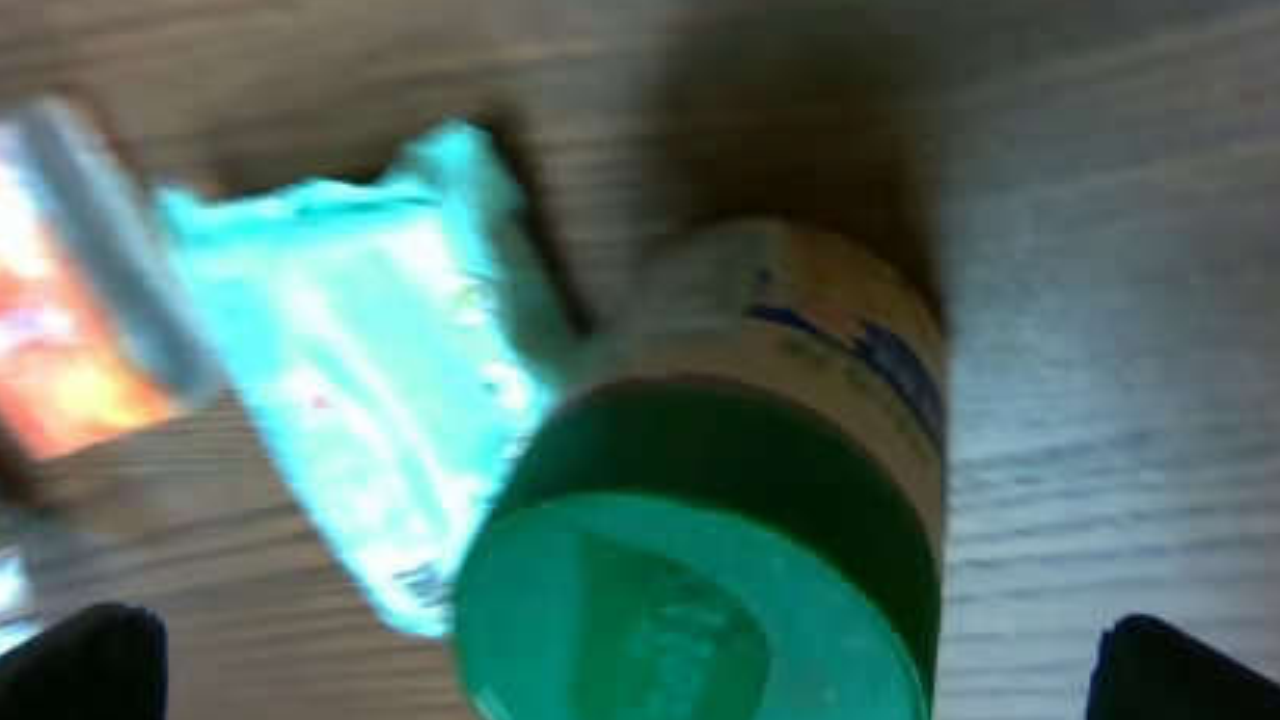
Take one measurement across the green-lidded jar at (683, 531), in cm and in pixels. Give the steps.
Real size: about 6.0 cm
Opposite edges: (486, 525), (940, 541)
Size in the image = sqrt((940 - 486)^2 + (541 - 525)^2) = 454 px
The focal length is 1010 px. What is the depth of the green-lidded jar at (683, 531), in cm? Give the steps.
Distance from the camera = focal length * real size / size in the image = 1010 * 6.0 / 454 = 13.3 cm
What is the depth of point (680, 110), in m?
0.18
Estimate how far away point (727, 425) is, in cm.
12.8
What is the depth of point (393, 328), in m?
0.19
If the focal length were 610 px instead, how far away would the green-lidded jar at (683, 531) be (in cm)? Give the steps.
Distance from the camera = focal length * real size / size in the image = 610 * 6.0 / 454 = 8.1 cm
